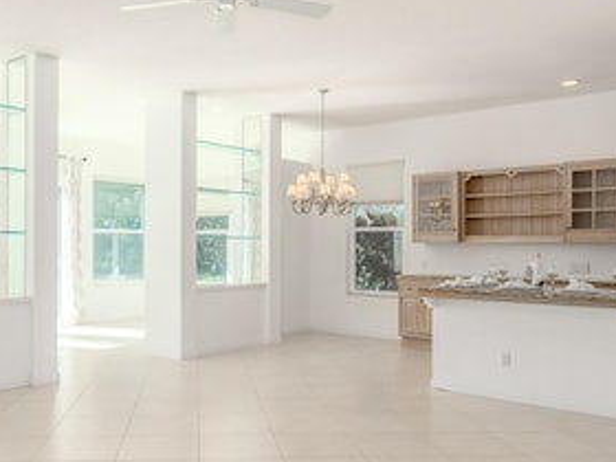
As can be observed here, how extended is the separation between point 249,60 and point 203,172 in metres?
2.92

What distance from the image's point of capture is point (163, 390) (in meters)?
6.16

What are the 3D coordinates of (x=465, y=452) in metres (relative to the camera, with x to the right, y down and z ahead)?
(1.01, 1.47, 4.66)

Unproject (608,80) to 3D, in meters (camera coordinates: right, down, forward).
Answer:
(3.23, -1.67, 7.96)

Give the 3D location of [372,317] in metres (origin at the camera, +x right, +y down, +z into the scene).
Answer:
(0.90, 1.29, 10.20)

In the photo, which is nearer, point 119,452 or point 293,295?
point 119,452

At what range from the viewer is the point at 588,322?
5.98 m

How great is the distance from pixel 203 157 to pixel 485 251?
400 centimetres

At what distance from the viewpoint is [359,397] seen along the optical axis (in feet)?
20.3

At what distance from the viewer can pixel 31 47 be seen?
19.1 ft

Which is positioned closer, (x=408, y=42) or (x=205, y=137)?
(x=408, y=42)

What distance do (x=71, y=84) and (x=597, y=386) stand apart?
6.04m

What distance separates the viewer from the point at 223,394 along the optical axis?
239 inches

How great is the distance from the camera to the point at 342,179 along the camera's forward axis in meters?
8.75

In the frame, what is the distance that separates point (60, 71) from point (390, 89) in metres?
3.75

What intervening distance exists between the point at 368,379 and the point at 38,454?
372 cm

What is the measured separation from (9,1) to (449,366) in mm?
5058

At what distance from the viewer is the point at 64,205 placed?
11.0 m

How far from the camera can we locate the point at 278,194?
944 centimetres

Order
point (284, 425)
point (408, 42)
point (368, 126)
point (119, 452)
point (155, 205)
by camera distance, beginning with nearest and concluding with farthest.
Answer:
point (119, 452) → point (284, 425) → point (408, 42) → point (155, 205) → point (368, 126)

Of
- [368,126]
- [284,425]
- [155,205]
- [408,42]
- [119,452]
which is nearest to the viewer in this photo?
[119,452]

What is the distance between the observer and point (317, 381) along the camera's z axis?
22.3 ft

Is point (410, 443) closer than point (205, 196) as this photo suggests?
Yes
